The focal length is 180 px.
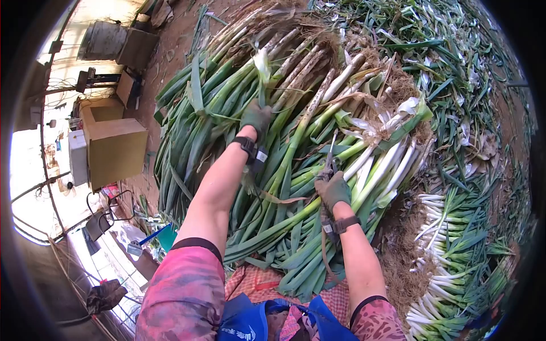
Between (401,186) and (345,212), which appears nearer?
(345,212)

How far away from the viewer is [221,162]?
0.33m

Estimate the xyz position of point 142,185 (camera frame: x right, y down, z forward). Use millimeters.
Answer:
(-1501, 113, 1543)

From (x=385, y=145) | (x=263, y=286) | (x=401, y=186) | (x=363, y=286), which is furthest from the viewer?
(x=401, y=186)

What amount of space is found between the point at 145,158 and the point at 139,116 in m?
0.43

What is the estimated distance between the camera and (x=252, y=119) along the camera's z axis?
1.344 ft

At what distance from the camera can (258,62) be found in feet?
1.45

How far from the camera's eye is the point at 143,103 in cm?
120.2

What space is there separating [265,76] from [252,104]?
0.10m

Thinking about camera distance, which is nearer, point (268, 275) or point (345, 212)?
point (345, 212)

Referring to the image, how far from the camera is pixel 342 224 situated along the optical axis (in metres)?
0.39

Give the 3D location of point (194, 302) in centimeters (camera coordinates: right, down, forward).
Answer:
(-9.0, 13.8, 13.7)

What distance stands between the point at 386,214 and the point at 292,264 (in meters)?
0.83

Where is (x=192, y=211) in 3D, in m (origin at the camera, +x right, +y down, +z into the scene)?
(-0.138, 0.061, 0.260)

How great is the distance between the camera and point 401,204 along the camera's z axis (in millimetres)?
909

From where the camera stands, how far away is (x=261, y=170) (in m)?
0.57

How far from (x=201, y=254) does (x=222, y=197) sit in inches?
4.93

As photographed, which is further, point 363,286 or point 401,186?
point 401,186

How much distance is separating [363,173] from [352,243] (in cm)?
23.4

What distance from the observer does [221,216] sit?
0.29 meters

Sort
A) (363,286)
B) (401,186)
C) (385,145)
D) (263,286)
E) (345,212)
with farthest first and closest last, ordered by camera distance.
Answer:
(401,186)
(263,286)
(385,145)
(345,212)
(363,286)

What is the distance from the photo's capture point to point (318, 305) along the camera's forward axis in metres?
0.31

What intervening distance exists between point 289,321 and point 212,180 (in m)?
0.25
